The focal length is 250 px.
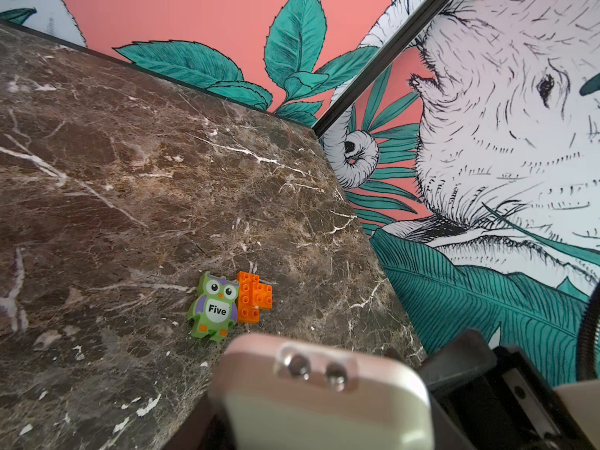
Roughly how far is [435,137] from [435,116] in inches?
1.94

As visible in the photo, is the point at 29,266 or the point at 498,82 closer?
the point at 29,266

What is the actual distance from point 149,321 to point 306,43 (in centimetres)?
59.4

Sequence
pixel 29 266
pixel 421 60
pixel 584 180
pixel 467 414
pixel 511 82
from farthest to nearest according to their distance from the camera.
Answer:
pixel 421 60
pixel 511 82
pixel 584 180
pixel 29 266
pixel 467 414

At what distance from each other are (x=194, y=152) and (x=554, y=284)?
0.73 metres

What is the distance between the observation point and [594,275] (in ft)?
1.46

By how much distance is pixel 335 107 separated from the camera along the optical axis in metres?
0.78

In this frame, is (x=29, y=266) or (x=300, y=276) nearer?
(x=29, y=266)

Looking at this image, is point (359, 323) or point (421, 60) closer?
point (359, 323)

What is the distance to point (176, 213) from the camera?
36.0cm

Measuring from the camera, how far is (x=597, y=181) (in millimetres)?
433

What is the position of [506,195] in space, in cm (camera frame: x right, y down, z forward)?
(45.6, -6.2, 52.6)

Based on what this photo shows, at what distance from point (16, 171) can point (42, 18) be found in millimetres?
257

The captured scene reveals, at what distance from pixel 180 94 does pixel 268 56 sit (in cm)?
21.5

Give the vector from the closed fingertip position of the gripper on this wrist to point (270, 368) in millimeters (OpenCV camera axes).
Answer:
(-11, -19, -40)

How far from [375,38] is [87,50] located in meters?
0.61

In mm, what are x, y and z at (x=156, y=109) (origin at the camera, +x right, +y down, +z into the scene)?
(-234, -178, 425)

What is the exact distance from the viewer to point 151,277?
305 mm

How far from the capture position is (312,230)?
1.777 feet

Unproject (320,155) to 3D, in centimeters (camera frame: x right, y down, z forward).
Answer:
(6.1, -19.0, 72.9)

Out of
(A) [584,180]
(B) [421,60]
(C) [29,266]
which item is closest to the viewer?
(C) [29,266]

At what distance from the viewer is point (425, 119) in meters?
0.63

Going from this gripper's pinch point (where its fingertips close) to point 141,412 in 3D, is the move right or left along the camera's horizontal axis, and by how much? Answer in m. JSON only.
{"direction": "left", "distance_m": 0.150}

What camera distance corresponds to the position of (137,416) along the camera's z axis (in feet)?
0.80

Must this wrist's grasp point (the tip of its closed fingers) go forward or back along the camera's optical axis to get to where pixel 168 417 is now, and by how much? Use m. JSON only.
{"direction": "back", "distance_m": 0.023}

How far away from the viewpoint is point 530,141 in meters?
0.49

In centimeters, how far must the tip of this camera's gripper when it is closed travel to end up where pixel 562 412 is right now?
13.8
